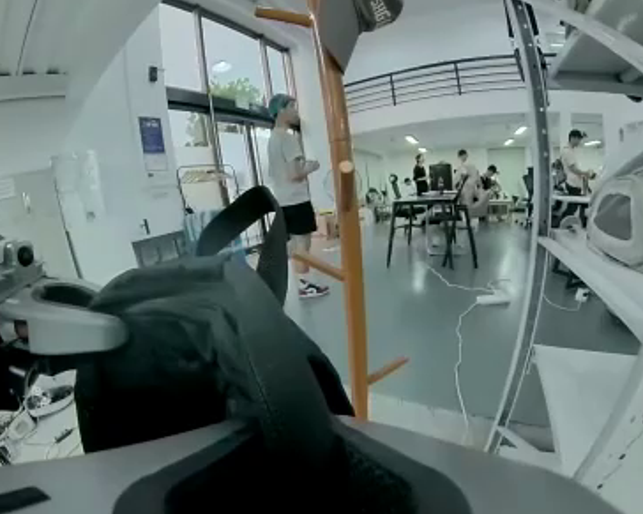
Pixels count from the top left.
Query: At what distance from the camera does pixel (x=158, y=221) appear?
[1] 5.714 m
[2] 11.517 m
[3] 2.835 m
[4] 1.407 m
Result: 3
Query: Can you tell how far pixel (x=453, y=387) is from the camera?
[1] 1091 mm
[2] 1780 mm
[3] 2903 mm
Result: 1
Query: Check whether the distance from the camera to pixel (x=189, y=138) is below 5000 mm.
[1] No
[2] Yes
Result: 2
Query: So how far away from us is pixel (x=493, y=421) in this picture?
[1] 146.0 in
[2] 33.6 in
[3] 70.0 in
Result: 2
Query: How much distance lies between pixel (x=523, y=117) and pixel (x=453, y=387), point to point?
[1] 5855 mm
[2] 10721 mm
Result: 1
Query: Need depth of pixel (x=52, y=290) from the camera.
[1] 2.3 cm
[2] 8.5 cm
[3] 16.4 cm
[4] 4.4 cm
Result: 3
